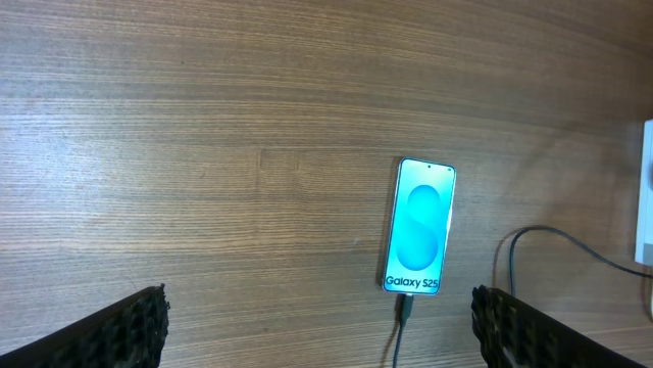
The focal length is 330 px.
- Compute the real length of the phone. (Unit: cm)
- Approx. 14.5 centimetres
